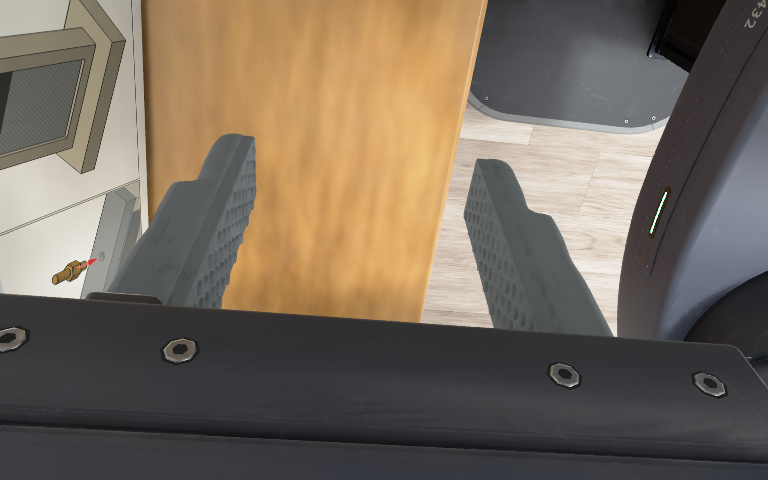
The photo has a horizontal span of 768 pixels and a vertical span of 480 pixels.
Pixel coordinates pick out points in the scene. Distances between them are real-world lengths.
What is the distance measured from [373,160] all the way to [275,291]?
15.0cm

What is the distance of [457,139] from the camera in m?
0.399

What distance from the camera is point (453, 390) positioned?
0.229ft

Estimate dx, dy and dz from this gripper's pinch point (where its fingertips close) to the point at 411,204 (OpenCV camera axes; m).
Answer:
(0.027, -0.009, 0.265)

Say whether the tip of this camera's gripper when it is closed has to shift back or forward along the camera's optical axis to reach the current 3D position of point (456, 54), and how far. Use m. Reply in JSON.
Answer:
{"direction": "forward", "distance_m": 0.201}

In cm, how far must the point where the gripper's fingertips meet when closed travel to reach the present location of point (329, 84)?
22.9

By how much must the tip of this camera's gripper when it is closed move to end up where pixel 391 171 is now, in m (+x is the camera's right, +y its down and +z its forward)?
(0.011, -0.033, 0.248)

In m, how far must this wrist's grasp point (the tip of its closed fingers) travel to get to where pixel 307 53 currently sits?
0.228

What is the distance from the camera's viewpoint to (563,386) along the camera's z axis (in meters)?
0.072

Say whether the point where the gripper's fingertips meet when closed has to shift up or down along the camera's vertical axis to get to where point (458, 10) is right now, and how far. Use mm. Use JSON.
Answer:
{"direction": "up", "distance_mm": 126}

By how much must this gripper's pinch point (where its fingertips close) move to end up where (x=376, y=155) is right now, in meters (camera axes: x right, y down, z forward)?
(0.000, -0.043, 0.241)

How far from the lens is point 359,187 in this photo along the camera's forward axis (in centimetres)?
41.8

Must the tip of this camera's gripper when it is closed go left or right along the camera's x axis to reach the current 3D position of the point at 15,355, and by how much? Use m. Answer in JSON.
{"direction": "left", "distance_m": 0.038}

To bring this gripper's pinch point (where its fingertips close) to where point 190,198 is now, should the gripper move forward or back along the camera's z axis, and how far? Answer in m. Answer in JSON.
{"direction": "back", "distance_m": 0.041}

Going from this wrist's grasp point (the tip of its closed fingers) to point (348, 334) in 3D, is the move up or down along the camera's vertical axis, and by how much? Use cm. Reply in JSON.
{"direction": "down", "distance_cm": 3.2}

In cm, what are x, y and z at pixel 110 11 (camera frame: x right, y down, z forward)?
(-15.9, -13.3, 32.1)

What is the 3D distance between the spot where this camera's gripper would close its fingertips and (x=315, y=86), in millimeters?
231

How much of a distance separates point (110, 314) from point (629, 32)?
1.038 metres

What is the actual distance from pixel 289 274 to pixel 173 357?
0.399m

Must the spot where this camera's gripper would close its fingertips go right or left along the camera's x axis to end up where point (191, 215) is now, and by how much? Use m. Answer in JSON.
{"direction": "left", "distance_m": 0.035}
